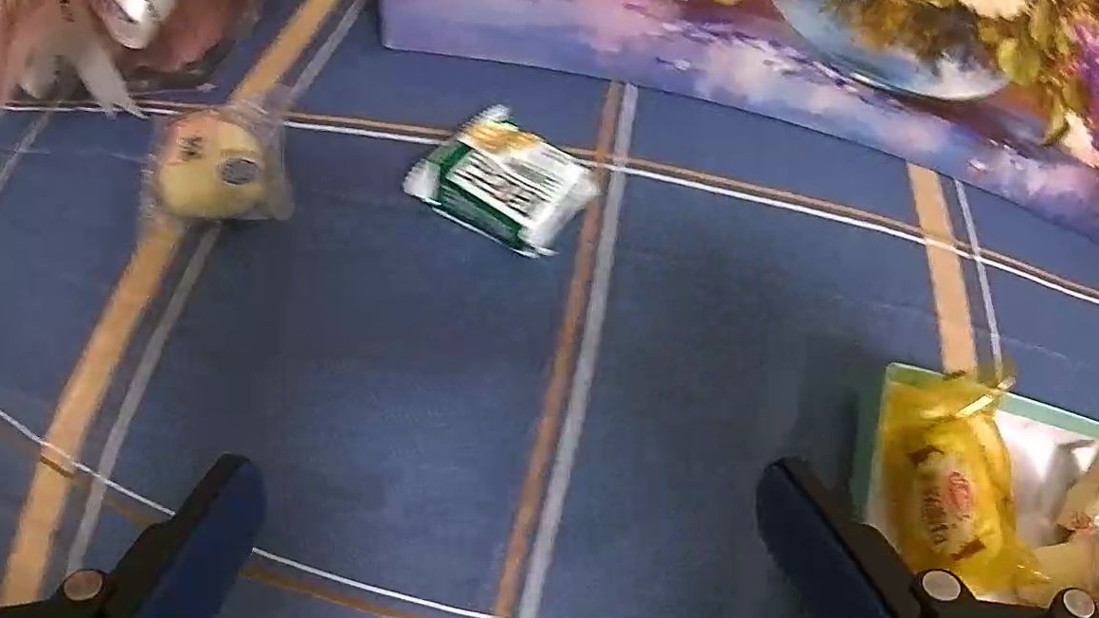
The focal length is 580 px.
> Could you tell me the width of the green-and-white snack packet at pixel (496, 175), in cm? Format: JSON
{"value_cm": 6.8}
> What distance separates the green-and-white snack packet at pixel (496, 175) from the camera, in cm? Format: JSON
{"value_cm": 26.3}
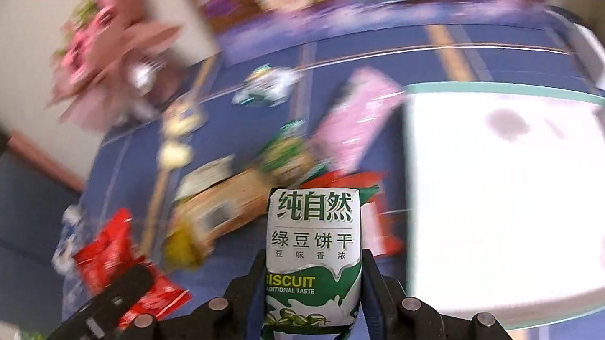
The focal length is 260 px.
> Could you tell me the width of the pink packet at pixel (343, 137), in cm? Format: JSON
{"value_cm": 5.2}
> What distance separates the pink packet at pixel (343, 137) from the camera, in cm? Format: JSON
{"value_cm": 24.3}
